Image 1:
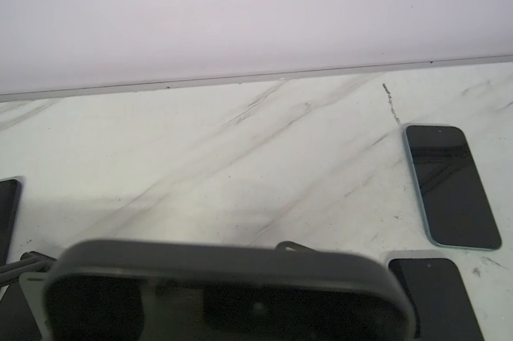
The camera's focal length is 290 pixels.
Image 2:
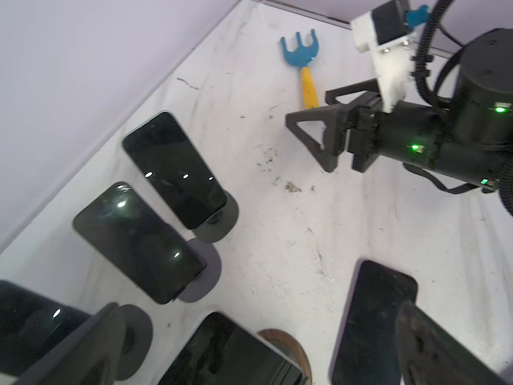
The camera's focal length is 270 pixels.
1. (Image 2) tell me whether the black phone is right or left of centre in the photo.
left
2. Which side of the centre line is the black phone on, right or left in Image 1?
right
